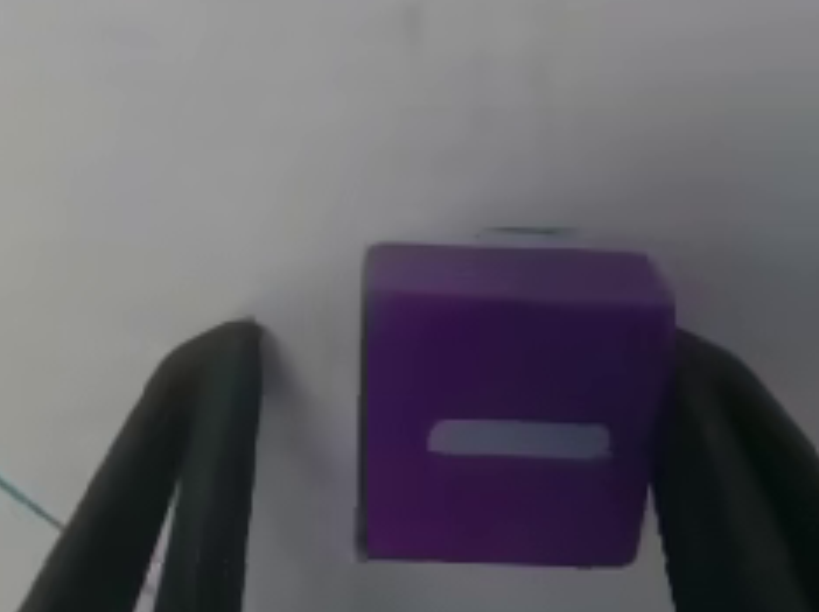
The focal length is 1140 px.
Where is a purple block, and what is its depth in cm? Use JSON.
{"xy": [519, 337], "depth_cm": 12.3}
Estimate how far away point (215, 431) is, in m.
0.125
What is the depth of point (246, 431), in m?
0.130
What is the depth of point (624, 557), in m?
0.136
